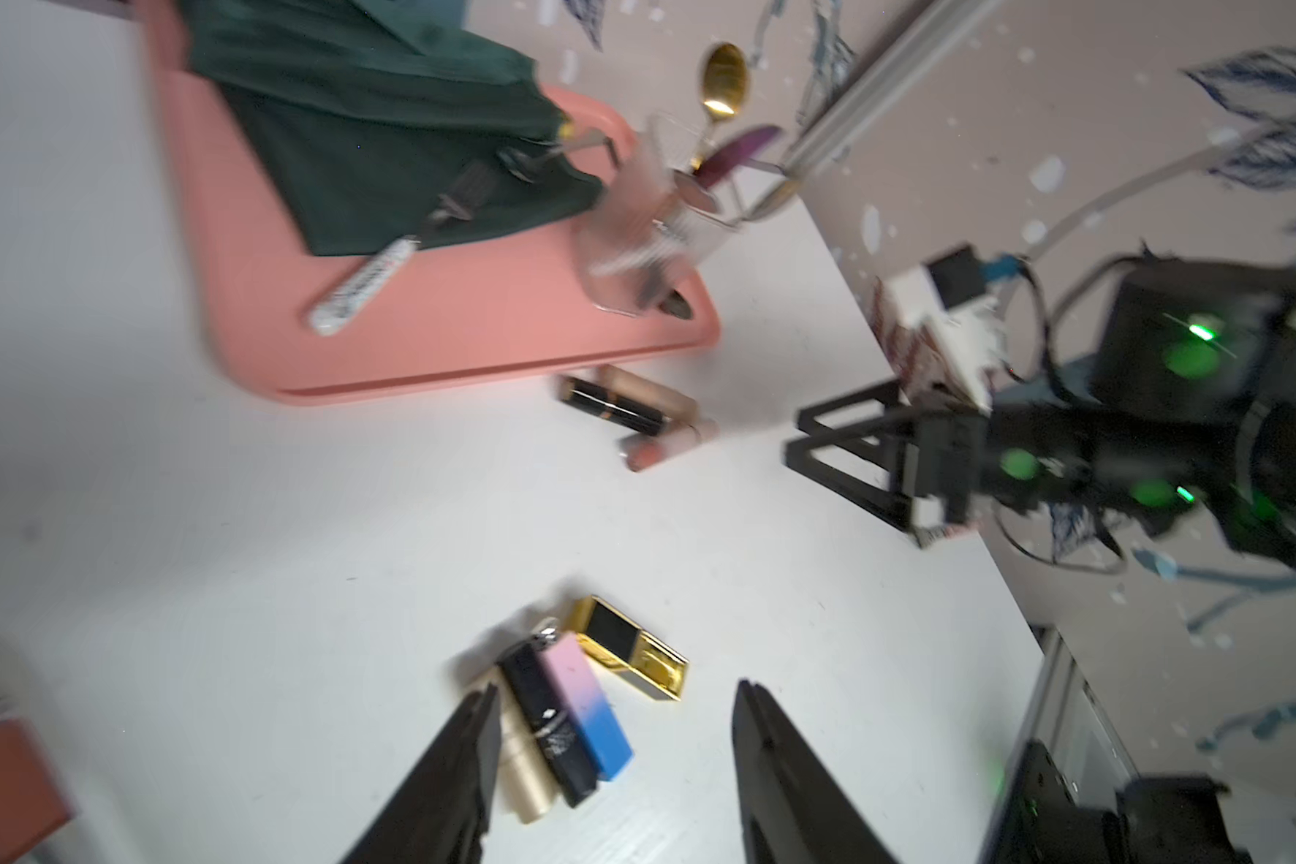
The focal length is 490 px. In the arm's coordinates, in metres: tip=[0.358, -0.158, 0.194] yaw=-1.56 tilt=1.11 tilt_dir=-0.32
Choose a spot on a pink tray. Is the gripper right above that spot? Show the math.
Pink tray: pixel (483, 312)
Going straight down, the gripper lands at: (404, 728)
Error right in the image ≈ -0.001 m
Error up in the image ≈ 0.230 m
Image right, in the arm's axes = (cos(yaw), sin(yaw)) = (cos(-1.56), sin(-1.56)) = (0.011, -1.000)
Image up, in the arm's axes = (-sin(yaw), cos(yaw)) = (1.000, 0.011)
Move = error right · image right + error up · image up = -0.001 · (0.011, -1.000) + 0.230 · (1.000, 0.011) = (0.230, 0.004) m
New position = tip + move = (0.358, -0.158) + (0.230, 0.004) = (0.588, -0.154) m
Length of the move = √(0.230² + 0.004²) = 0.230 m
Lined up (within 0.02 m)? 0.230 ≥ 0.02, so no
